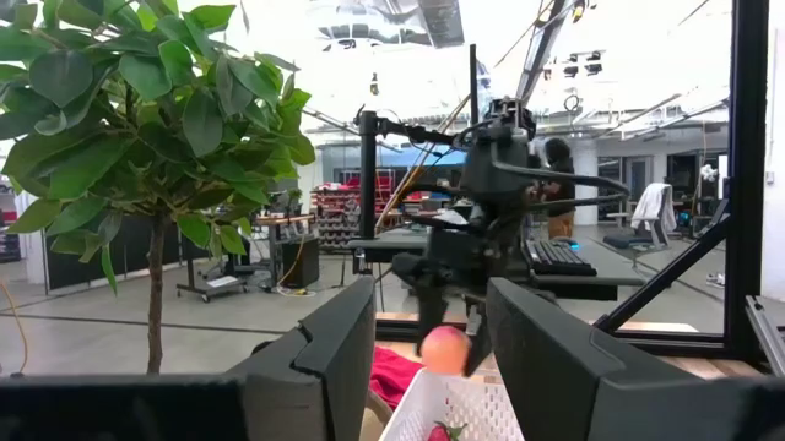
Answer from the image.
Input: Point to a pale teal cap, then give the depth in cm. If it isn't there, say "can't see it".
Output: can't see it
